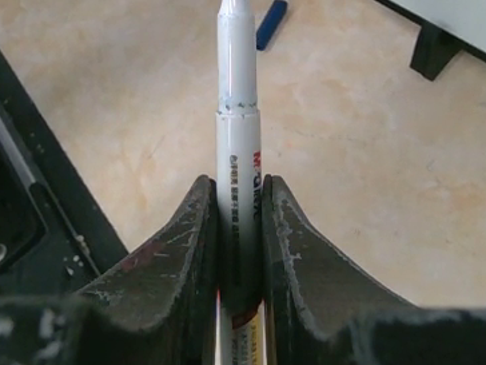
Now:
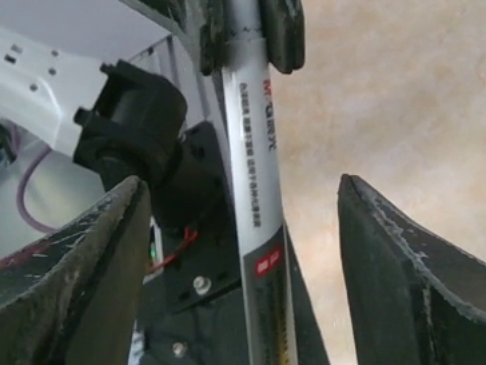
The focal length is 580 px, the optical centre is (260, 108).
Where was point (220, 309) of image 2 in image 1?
[23, 270]
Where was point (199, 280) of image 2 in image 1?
out of view
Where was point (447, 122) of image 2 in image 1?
[210, 29]
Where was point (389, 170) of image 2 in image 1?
[165, 87]
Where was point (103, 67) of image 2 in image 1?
out of view
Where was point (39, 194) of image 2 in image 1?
out of view
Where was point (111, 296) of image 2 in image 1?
on the gripper
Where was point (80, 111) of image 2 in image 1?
out of view
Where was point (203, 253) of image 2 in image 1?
out of view
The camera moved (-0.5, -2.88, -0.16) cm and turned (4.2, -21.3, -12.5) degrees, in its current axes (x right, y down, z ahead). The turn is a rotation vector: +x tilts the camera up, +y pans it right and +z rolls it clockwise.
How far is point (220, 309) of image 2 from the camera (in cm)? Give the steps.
In image 1: (23, 270)
Lens distortion: small
With the camera's turn undone = (23, 270) rotated by (-4.2, 21.3, 12.5) degrees = (216, 272)
Parallax in y = 272 − 309 = -37 px
Pixels from centre = 272 − 108 = 164 px
Depth = (focal length × move down − pixels from centre × move ahead) ÷ parallax = (580 × (-2.88) − 164 × (-0.16)) ÷ (-37) = (-1670.4 − (-26.24)) ÷ (-37) = -1644.16 ÷ (-37) = 44.4 cm
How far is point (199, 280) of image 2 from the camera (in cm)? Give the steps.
In image 1: out of view, so can't triangulate
Depth by eye ≈ 45.6 cm
